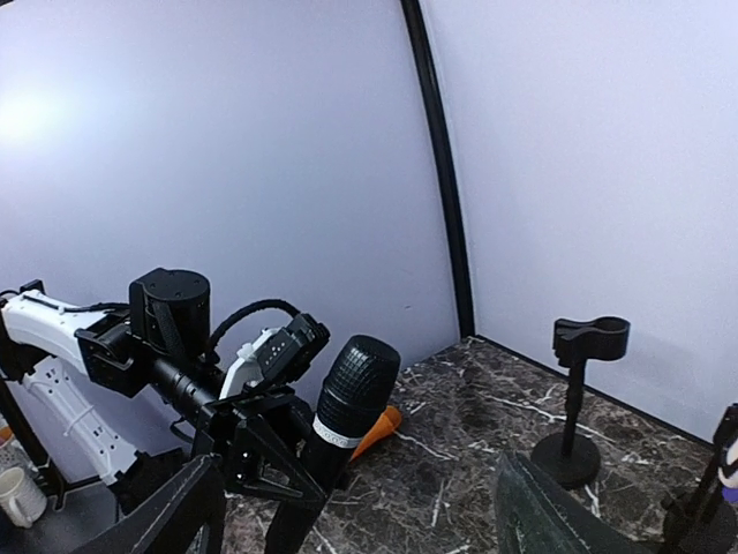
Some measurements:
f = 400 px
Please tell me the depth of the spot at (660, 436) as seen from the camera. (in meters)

0.463 m

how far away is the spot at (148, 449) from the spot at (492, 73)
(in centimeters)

99.2 cm

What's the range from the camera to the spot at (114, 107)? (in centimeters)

53.3 cm

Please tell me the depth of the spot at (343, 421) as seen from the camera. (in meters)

0.243 m

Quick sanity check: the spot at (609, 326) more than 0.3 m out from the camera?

yes

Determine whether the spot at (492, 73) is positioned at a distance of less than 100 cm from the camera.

yes

